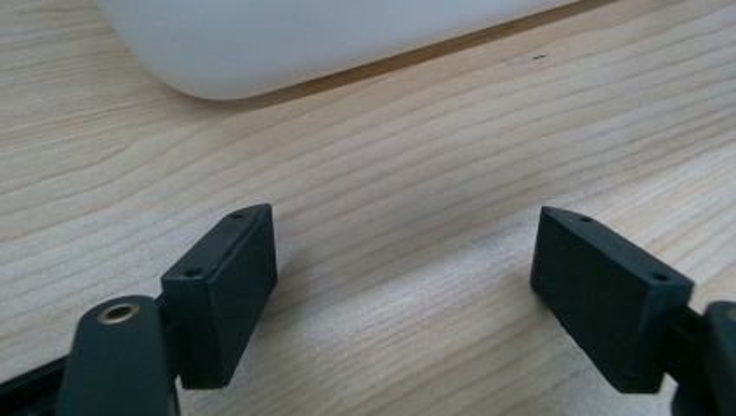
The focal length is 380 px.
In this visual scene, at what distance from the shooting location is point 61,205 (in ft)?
0.391

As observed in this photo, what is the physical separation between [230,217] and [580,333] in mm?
77

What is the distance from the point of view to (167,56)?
11.6 cm

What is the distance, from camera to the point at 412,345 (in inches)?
3.86

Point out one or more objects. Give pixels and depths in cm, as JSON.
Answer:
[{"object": "bin", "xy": [287, 42], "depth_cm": 11.6}]

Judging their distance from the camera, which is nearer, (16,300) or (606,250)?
(606,250)

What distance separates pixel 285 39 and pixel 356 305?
8.2 cm

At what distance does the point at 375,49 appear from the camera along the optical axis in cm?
13.0

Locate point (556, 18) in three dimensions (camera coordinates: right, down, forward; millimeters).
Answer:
(81, -82, 162)

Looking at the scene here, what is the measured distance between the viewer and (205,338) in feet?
0.202

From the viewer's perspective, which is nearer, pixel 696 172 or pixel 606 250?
pixel 606 250

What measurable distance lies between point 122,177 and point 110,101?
0.038 meters

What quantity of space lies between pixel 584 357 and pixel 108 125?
0.554 ft

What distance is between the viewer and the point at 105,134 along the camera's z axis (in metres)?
0.133

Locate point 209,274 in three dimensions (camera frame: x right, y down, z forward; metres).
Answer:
(-0.026, 0.011, 0.061)

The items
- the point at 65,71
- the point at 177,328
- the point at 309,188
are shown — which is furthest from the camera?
the point at 65,71

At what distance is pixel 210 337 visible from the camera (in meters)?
0.062

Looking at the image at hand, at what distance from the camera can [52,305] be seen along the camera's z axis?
4.08 inches
